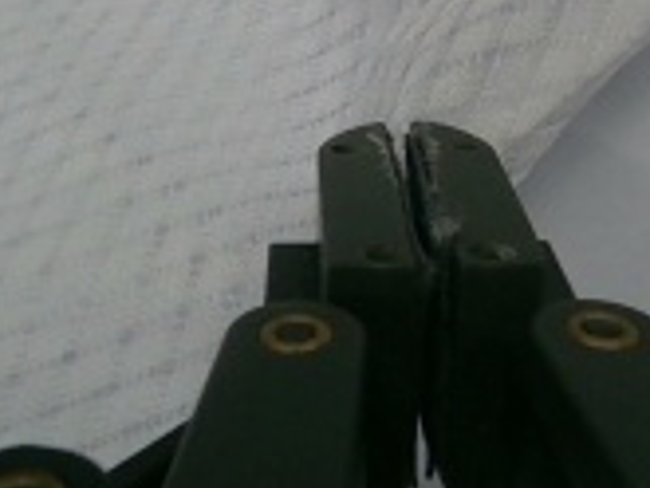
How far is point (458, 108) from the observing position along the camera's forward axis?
0.109m

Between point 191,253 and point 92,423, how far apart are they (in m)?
0.024

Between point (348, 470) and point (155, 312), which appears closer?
point (348, 470)

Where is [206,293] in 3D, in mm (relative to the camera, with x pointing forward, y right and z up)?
(109, -15, -6)

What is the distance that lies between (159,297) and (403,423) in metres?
0.044

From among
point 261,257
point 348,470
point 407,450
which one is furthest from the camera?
point 261,257

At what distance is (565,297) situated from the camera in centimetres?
8.1

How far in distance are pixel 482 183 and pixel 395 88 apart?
3.2cm

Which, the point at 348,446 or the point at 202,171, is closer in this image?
the point at 348,446

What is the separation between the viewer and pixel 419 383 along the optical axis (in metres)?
0.079

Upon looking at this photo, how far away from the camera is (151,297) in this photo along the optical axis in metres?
0.111

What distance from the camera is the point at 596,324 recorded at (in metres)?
0.072

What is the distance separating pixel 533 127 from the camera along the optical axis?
10.8cm

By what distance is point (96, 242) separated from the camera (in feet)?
0.385

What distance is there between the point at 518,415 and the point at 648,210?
0.191 feet

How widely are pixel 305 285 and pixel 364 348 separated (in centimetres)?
1.4

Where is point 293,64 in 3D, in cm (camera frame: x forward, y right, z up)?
(12.4, -0.5, 2.6)

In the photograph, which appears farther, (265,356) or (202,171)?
(202,171)

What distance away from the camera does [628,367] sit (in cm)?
6.7

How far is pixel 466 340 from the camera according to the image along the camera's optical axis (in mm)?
76

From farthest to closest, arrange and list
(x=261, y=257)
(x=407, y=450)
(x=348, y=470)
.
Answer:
(x=261, y=257) > (x=407, y=450) > (x=348, y=470)

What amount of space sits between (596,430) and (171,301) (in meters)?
0.062

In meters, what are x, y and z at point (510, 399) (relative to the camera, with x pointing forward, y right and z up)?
(0.077, 0.016, -0.014)
